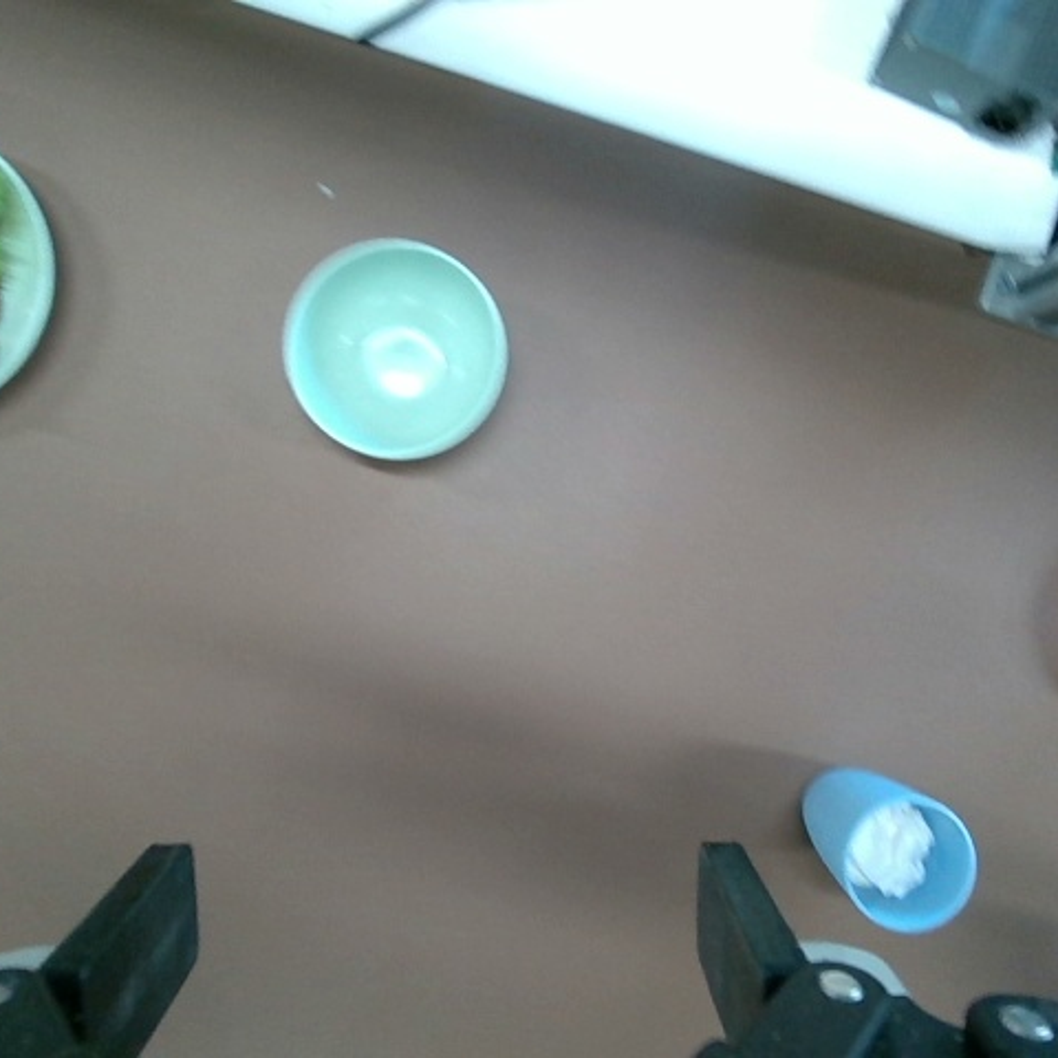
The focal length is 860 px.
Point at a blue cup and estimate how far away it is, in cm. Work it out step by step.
Pixel: (845, 794)
Edges: (845, 887), (932, 800)
Size in the image = sqrt((932 - 845)^2 + (887 - 800)^2) = 123 px
True size: about 7.7 cm
Depth = focal length * true size / size in the image = 860 * 7.7 / 123 = 53.8 cm
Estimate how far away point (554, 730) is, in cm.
59.2
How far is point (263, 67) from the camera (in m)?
0.58
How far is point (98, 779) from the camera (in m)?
0.59
